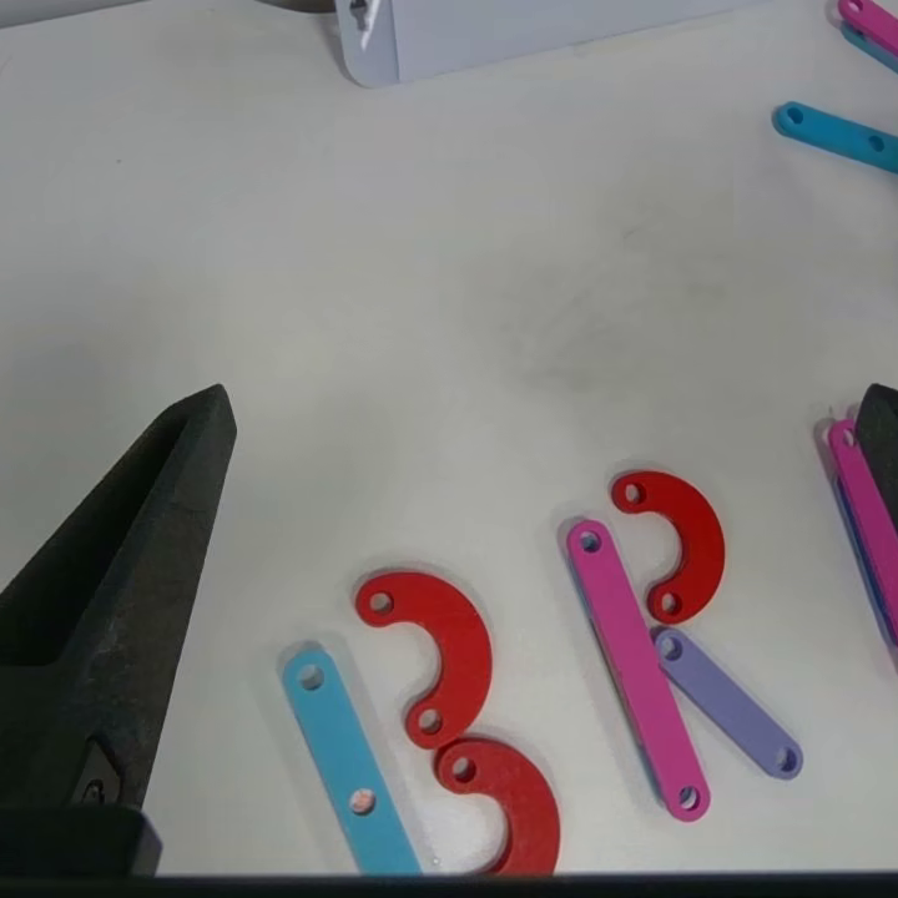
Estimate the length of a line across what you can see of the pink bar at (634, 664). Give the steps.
Physical size ≈ 13.0 cm
Opposite edges: (580, 523), (694, 820)
Apparent size = sqrt((694 - 580)^2 + (820 - 523)^2) = 318 px
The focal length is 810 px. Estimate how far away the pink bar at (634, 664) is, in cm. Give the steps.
Depth = focal length * physical size / apparent size = 810 * 13.0 / 318 = 33.1 cm
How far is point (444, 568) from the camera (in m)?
0.34
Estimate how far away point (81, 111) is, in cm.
34.7
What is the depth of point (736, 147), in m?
0.42
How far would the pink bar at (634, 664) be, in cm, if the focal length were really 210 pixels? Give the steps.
Depth = focal length * physical size / apparent size = 210 * 13.0 / 318 = 8.6 cm
